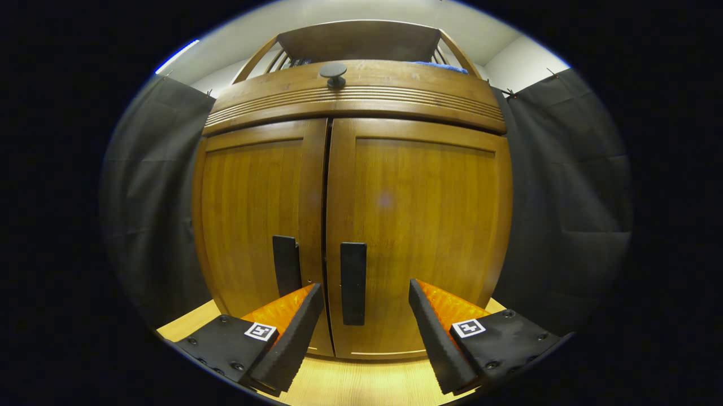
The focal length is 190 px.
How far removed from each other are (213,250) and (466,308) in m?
0.378

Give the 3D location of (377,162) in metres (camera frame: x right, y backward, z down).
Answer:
(0.018, -0.221, -0.064)

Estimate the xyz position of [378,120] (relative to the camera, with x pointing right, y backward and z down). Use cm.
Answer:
(2.1, -21.6, -13.1)

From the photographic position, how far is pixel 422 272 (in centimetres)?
23.0

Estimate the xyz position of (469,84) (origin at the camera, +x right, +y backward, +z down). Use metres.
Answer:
(0.197, -0.218, -0.259)

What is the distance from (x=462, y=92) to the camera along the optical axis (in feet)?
0.712

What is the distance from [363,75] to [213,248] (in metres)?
0.436

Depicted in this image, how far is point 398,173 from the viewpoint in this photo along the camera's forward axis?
22.1 centimetres

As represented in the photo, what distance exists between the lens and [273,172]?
0.230m

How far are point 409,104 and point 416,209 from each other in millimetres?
172

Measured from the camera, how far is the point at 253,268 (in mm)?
243

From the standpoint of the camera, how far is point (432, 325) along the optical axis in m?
0.076

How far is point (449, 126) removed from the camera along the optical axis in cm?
21.1

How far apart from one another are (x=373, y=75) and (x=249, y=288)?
474 mm

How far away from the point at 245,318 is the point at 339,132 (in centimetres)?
24.5

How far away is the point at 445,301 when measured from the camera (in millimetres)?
101

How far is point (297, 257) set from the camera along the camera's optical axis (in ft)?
0.709

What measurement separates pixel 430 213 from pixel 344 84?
0.256m
